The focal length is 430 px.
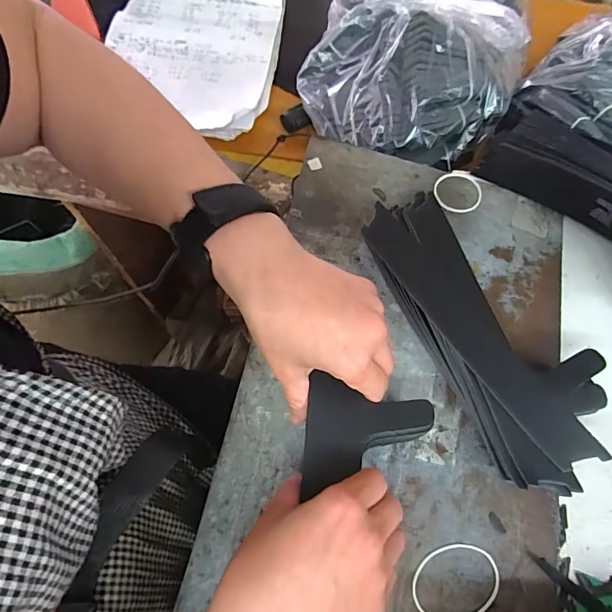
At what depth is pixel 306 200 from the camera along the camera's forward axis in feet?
1.324

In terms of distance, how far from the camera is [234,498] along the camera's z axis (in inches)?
11.99

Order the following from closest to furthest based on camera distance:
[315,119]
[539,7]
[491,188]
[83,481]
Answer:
1. [83,481]
2. [491,188]
3. [315,119]
4. [539,7]

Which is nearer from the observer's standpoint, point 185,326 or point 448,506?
point 448,506

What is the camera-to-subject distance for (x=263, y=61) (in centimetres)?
52.9

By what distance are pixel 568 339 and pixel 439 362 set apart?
0.122 m

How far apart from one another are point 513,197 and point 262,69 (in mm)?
329

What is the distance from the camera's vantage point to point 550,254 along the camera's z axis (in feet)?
1.223

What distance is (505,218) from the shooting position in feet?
1.267

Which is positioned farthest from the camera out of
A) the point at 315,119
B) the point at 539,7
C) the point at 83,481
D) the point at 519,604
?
the point at 539,7

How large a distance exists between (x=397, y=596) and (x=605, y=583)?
0.491 ft

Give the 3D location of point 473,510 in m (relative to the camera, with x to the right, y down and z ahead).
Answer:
(0.123, 0.150, 0.294)

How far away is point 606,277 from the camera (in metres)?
0.371

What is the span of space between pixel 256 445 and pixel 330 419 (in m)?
0.068

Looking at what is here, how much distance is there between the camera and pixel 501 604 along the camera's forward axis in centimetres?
27.0

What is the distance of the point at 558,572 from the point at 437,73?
44.0cm

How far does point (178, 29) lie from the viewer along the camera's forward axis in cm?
54.8

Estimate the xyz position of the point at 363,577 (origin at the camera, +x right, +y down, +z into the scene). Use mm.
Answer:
(29, 134, 203)

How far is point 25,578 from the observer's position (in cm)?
15.3

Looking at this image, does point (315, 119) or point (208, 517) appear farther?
point (315, 119)

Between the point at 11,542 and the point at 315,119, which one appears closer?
the point at 11,542

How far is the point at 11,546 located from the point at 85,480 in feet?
0.101

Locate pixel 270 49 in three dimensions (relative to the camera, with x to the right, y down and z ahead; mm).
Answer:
(-39, -305, 534)
